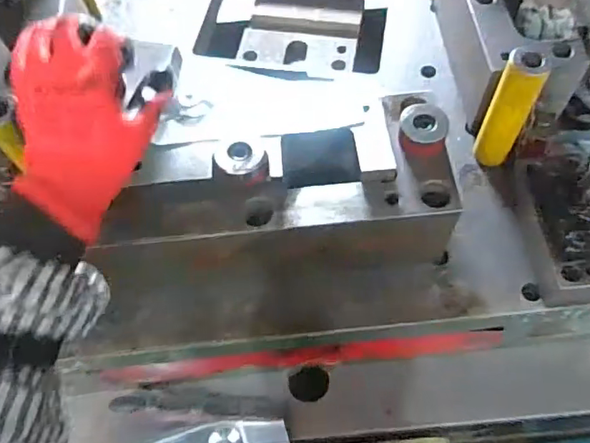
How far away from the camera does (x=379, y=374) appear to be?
60.5cm

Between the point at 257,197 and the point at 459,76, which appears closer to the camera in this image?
the point at 257,197

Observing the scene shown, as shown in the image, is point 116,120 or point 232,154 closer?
point 116,120

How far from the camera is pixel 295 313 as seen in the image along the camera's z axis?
1.778 ft

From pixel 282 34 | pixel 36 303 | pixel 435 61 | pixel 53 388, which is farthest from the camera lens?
pixel 282 34

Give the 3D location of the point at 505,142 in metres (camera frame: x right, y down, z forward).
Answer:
(0.226, -0.084, 0.563)

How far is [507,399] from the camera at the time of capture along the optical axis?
2.023ft

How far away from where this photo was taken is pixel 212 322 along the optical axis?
1.760 feet

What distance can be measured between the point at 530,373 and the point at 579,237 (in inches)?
9.10

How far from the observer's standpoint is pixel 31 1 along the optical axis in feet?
2.044

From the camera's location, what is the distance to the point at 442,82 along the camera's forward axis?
663 mm

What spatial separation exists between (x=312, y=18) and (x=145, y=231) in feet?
1.628

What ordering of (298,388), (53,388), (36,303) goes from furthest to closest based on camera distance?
(298,388) → (53,388) → (36,303)

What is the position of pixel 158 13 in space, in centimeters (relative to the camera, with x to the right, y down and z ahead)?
(-18.8, -28.6, 75.0)

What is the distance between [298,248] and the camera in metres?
0.521

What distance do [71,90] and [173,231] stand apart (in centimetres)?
15.0

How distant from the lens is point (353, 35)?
2.661 ft

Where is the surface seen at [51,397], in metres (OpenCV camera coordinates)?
(-0.161, 0.117, 0.349)

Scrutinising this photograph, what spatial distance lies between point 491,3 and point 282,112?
0.929 ft

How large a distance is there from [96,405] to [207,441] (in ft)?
0.435

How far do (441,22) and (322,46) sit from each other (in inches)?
6.82

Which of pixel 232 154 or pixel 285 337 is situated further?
pixel 285 337

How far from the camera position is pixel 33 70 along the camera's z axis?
14.20 inches
